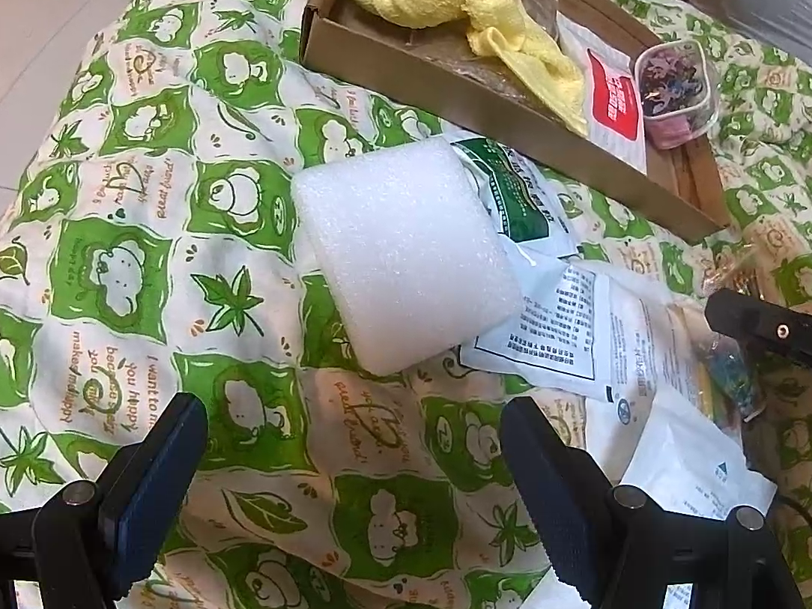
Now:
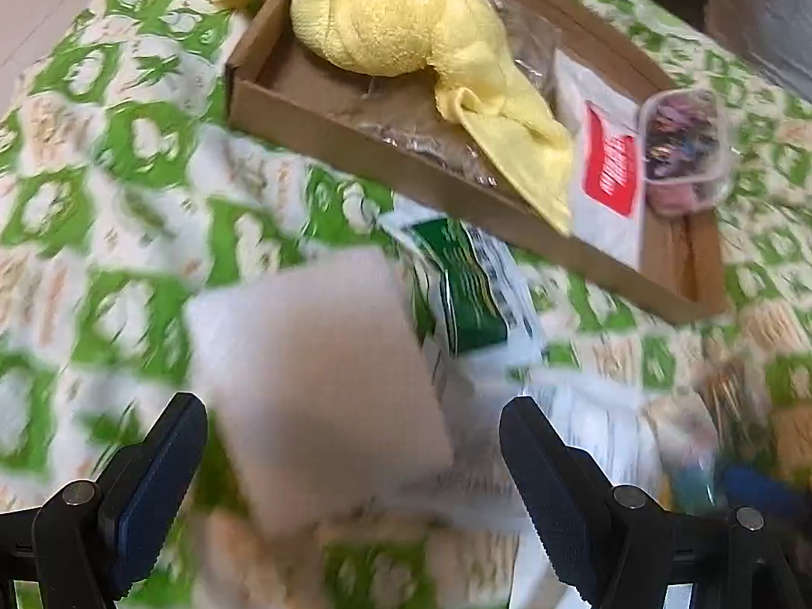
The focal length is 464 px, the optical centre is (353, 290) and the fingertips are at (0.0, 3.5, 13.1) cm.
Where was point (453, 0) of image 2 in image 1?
out of view
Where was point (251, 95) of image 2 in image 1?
[329, 31]
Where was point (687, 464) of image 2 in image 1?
[719, 352]
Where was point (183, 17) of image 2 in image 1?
out of view
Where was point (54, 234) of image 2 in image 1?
[158, 141]
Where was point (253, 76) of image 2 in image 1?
[327, 19]
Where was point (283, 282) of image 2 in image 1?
[372, 159]
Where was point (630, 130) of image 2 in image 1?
[627, 73]
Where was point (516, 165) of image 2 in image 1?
[540, 86]
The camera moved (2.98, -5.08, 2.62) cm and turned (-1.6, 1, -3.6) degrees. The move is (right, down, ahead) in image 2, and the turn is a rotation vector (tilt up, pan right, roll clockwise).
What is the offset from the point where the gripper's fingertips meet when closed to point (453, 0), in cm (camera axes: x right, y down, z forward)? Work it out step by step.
In image 1: out of view, so can't triangulate
Depth by eye ≈ 14.8 cm
Right of the camera ≈ 3.8 cm
Down from the camera ≈ -11.0 cm
Offset = (right, down, depth) - fingertips = (3.8, -11.0, 14.8) - (0.0, 3.5, 13.1) = (3.8, -14.5, 1.7) cm
If I closed now, would that point be between the fingertips? no
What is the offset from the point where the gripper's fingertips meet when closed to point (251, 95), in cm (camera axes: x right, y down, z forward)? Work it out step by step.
In image 1: (329, 31)
Lens distortion: too large to triangulate
Depth by eye ≈ 15.5 cm
Right of the camera ≈ -3.7 cm
Down from the camera ≈ -7.1 cm
Offset = (right, down, depth) - fingertips = (-3.7, -7.1, 15.5) - (0.0, 3.5, 13.1) = (-3.7, -10.6, 2.4) cm
If I closed now, would that point be between the fingertips? no
